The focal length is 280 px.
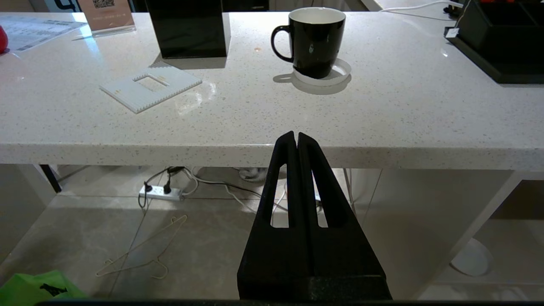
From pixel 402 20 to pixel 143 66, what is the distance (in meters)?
0.68

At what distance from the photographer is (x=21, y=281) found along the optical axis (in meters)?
0.72

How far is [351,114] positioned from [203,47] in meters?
0.34

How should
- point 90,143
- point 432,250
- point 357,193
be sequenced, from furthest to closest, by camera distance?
1. point 357,193
2. point 432,250
3. point 90,143

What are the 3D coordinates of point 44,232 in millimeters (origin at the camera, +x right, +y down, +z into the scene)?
(-991, 312, 1184)

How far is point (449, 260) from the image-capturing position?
0.56 m

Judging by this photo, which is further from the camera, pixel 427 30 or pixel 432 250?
pixel 427 30

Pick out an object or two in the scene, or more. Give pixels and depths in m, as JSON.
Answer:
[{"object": "black tray", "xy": [501, 55], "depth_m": 0.545}]

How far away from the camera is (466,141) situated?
1.233 ft

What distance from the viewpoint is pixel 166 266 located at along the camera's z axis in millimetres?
1075

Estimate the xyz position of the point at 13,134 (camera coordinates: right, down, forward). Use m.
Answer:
(-0.378, -0.037, 0.397)

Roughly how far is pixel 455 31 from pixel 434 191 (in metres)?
0.37

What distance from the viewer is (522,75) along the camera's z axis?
48.3cm

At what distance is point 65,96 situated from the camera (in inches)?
18.64

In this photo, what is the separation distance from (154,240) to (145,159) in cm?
89.4

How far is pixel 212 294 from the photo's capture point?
1008mm

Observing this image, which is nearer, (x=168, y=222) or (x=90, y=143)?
(x=90, y=143)

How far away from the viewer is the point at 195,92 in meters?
0.48
